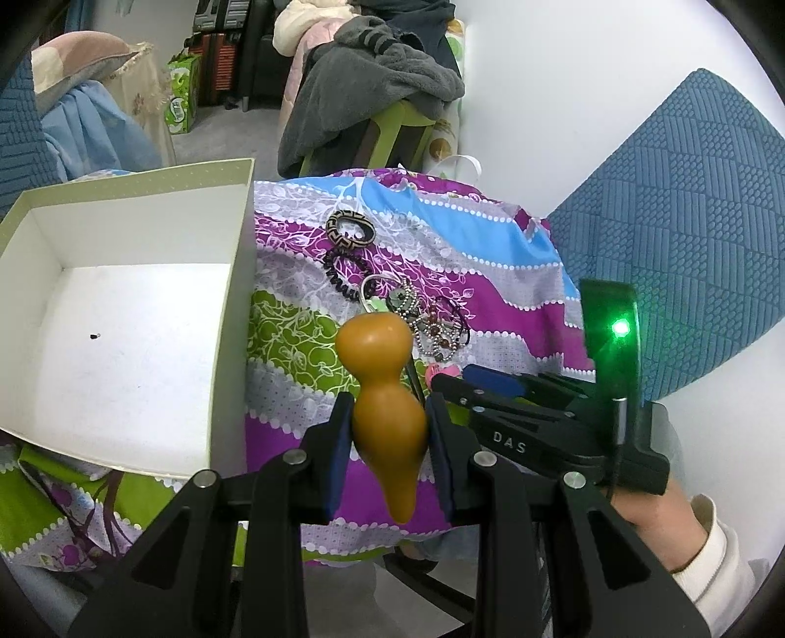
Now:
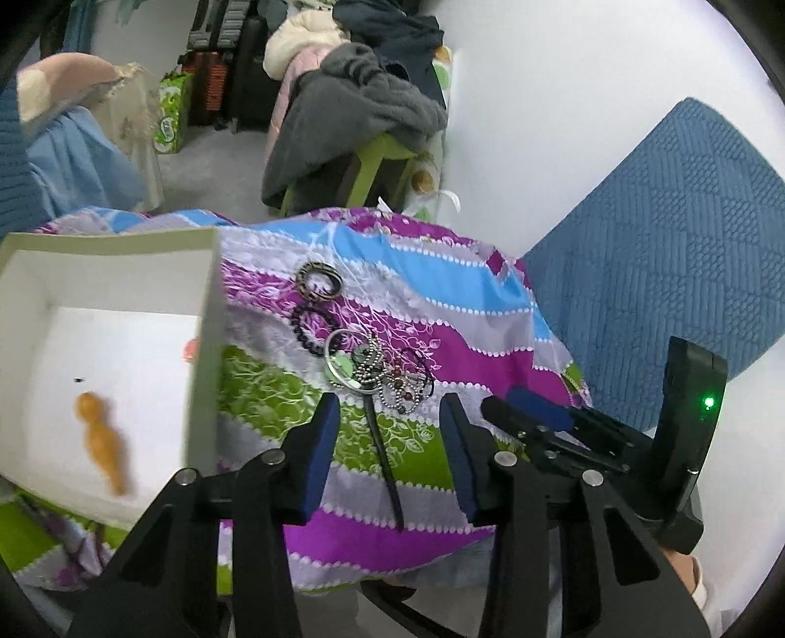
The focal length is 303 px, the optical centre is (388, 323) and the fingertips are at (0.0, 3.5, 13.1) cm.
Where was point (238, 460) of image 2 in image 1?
[266, 412]
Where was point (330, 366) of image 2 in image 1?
[366, 309]
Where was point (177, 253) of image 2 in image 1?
[209, 189]
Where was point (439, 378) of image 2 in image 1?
[474, 327]
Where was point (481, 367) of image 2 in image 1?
[514, 319]
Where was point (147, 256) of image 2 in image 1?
[175, 194]
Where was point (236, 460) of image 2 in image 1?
[264, 411]
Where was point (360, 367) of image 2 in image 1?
[396, 311]
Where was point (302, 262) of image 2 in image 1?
[332, 211]
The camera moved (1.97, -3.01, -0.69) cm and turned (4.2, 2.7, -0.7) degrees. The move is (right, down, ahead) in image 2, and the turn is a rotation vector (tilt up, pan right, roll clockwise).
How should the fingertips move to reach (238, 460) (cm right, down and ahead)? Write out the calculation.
Same point in image 1: (266, 412)
Lens distortion: too large to triangulate
Depth by eye ≈ 18.4 cm
Right of the camera ≈ -11.0 cm
Down from the camera ≈ 10.0 cm
Offset = (right, down, depth) - fingertips = (-11.0, 10.0, 18.4) - (0.0, 3.5, 13.1) = (-11.0, 6.5, 5.3) cm
If I closed now, would that point be between the fingertips? no
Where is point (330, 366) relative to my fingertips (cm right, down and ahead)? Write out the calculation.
Same point in image 1: (366, 309)
Lens distortion: small
Corrected for the turn = (366, 309) rotated by (-4.2, -2.7, 0.7) degrees = (352, 331)
Disparity in y = 331 - 366 = -35 px
Pixels from centre = 331 - 323 = 8 px
Depth = (focal length * move down - pixels from centre * move ahead) / disparity = (303 * (-3.01) - 8 * (-0.69)) / (-35) = (-912.03 - (-5.52)) / (-35) = -906.51 / (-35) = 25.9 cm
Right of the camera ≈ -5.1 cm
Down from the camera ≈ 3.8 cm
Offset = (right, down, depth) - fingertips = (-5.1, 3.8, 25.9) - (0.0, 3.5, 13.1) = (-5.1, 0.3, 12.8) cm
If I closed now, would that point be between the fingertips? no
